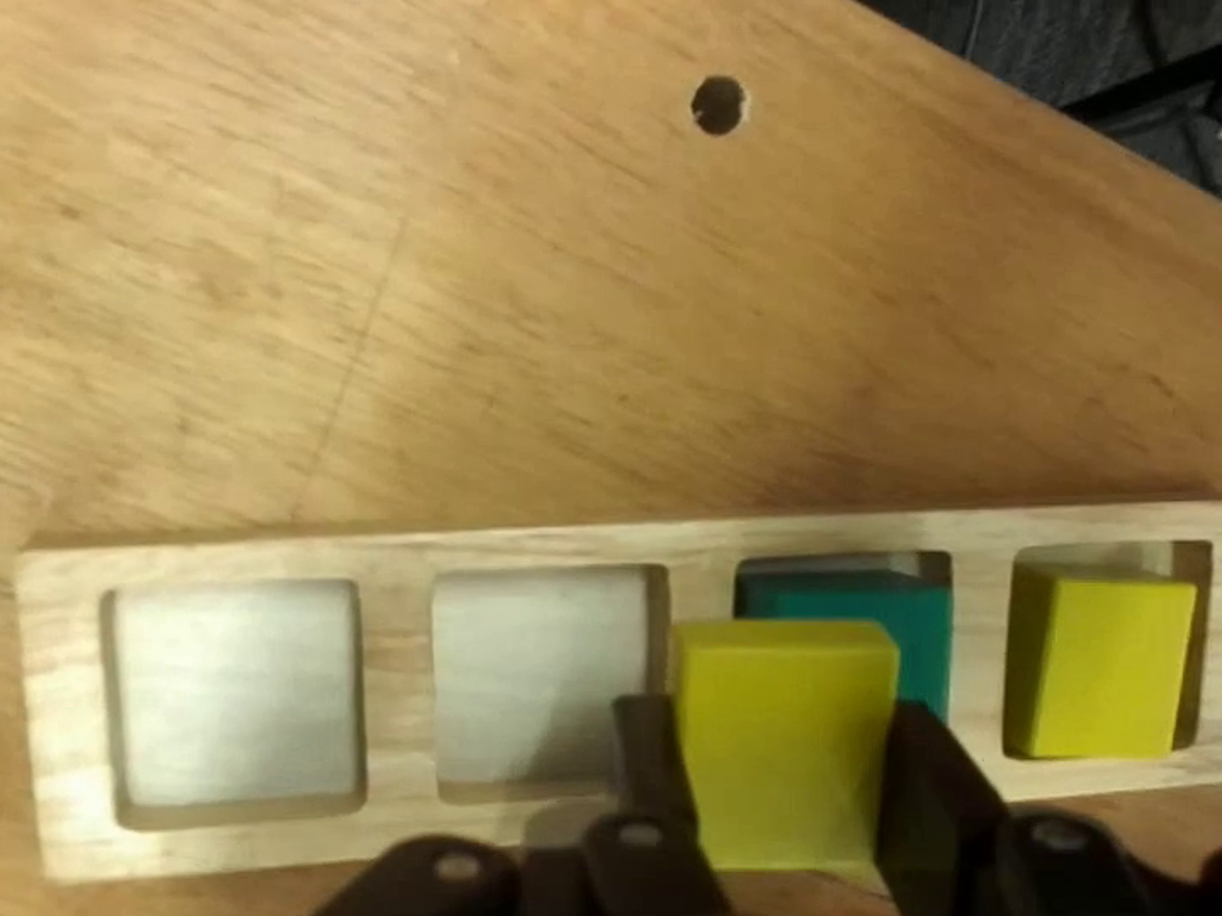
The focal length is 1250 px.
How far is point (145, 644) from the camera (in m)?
0.198
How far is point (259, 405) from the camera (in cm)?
19.8
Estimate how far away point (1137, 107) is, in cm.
49.6
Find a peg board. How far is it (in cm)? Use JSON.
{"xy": [113, 838], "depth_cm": 19.6}
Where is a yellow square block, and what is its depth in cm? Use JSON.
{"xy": [1095, 622], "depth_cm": 21.3}
